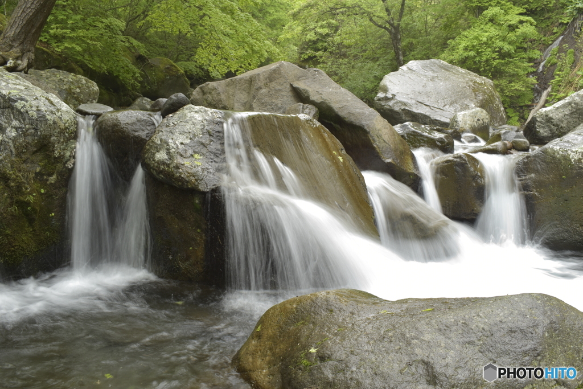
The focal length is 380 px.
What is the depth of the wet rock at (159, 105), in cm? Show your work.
Edge pixels: (149, 110), (167, 99)
True size ≈ 44.3 cm
Apparent size = √((167 - 149)² + (110 - 99)²) = 21 px
Depth = focal length · true size / apparent size = 380 · 44.3 / 21 = 801.6 cm
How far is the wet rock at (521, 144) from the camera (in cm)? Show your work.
Edge pixels: (511, 143), (529, 143)
True size ≈ 37.1 cm
Apparent size = 529 - 511 = 18 px
Depth = focal length · true size / apparent size = 380 · 37.1 / 18 = 783.2 cm
